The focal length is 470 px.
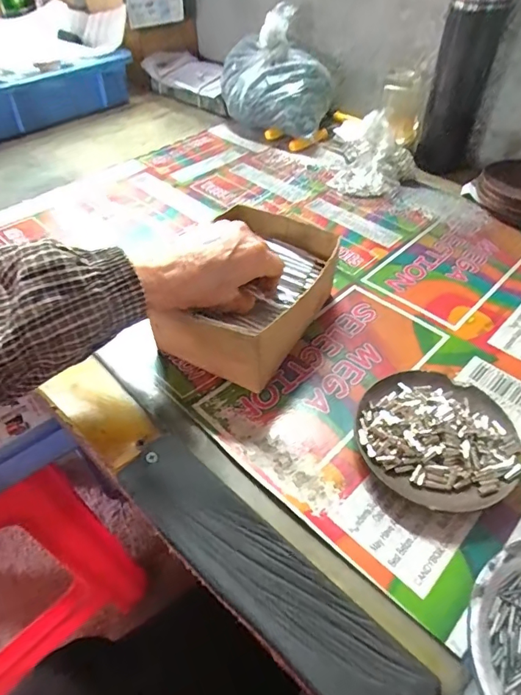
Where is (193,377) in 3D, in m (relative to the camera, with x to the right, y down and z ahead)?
(-0.057, 0.026, 0.397)

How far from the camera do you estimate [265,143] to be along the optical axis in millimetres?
717

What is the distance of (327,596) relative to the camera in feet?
0.907

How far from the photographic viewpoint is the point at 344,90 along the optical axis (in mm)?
725

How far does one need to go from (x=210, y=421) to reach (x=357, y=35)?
2.048 feet

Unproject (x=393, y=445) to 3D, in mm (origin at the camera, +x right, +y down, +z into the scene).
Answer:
(95, 70, 335)

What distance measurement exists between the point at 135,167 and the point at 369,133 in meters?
0.320

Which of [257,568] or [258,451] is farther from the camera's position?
[258,451]

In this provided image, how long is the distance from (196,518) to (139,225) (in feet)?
1.267

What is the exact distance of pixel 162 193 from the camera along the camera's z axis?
60.8 cm

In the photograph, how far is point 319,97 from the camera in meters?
0.662

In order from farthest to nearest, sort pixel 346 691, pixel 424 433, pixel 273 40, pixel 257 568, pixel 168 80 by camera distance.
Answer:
pixel 168 80, pixel 273 40, pixel 424 433, pixel 257 568, pixel 346 691

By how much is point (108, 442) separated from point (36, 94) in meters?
0.591

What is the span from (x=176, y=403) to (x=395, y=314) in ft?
0.734

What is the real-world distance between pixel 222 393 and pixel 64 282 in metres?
0.151

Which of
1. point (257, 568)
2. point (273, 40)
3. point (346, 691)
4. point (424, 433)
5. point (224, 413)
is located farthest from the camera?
point (273, 40)

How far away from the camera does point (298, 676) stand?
10.09 inches

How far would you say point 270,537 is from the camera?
0.300 meters

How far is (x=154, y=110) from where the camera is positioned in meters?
0.785

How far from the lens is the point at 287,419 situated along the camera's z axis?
0.370 m

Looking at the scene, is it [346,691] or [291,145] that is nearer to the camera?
[346,691]

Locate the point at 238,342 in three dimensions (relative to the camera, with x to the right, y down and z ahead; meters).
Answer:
(-0.016, -0.004, 0.348)

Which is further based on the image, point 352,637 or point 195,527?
point 195,527
